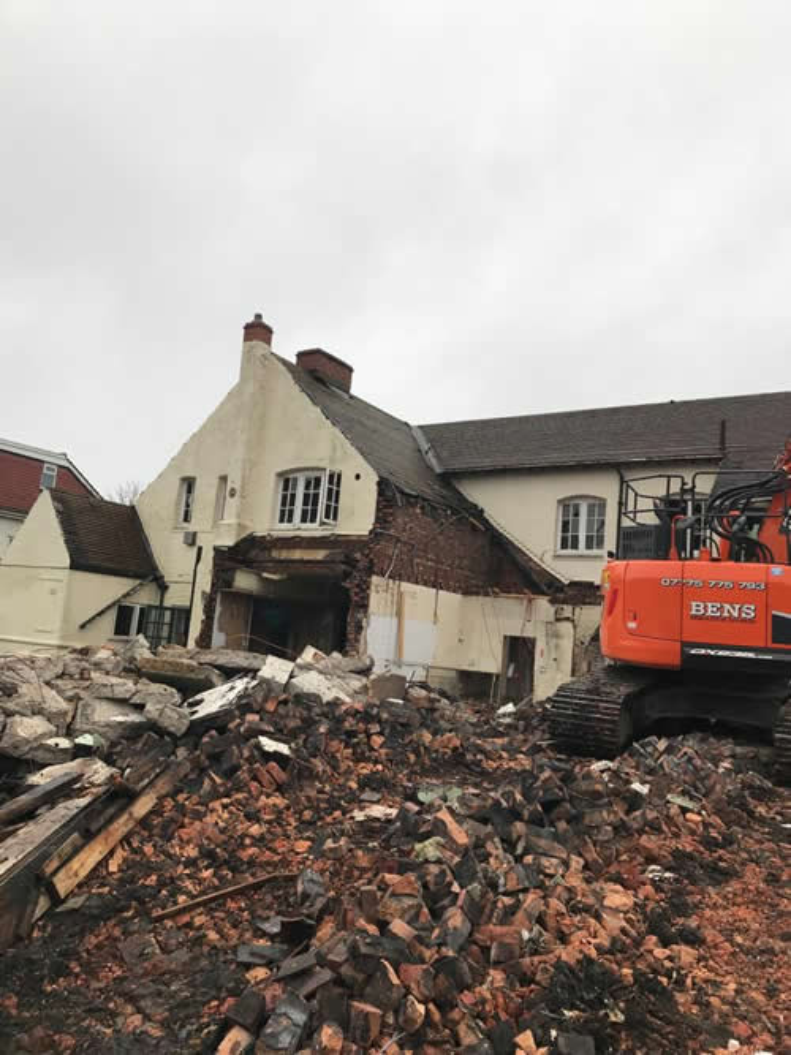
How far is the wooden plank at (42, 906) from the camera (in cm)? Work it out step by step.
Edges: (46, 891), (34, 922)
True size ≈ 22.6 cm
Size in the image = √((46 - 34)² + (922 - 891)²) = 33 px
Focal length ≈ 780 px
Depth = focal length × true size / size in the image = 780 × 22.6 / 33 = 534.2 cm
